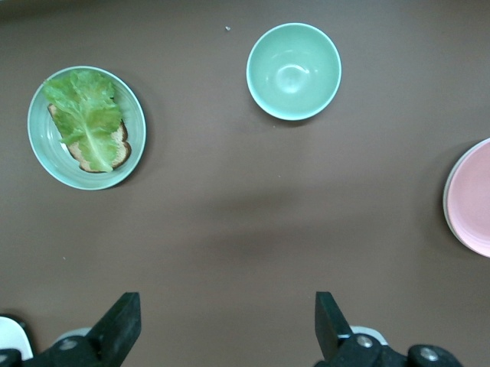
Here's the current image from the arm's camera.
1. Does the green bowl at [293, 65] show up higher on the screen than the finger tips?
yes
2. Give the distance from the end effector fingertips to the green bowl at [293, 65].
15.5 inches
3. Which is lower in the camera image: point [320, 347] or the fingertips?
point [320, 347]
